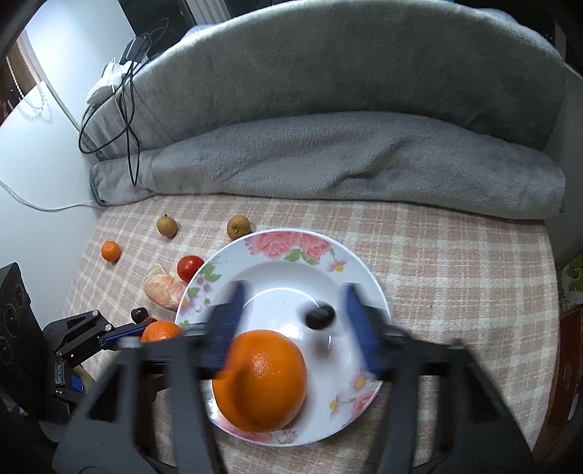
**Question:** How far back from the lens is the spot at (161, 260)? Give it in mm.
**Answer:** That's 262 mm.

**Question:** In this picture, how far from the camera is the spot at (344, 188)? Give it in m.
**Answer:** Around 0.222 m.

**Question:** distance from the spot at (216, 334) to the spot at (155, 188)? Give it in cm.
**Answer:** 33.5 cm

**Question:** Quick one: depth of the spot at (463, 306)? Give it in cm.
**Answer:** That's 14.4 cm.

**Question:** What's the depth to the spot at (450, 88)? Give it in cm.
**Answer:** About 13.6 cm from the camera.

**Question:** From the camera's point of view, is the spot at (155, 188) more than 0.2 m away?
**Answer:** Yes.

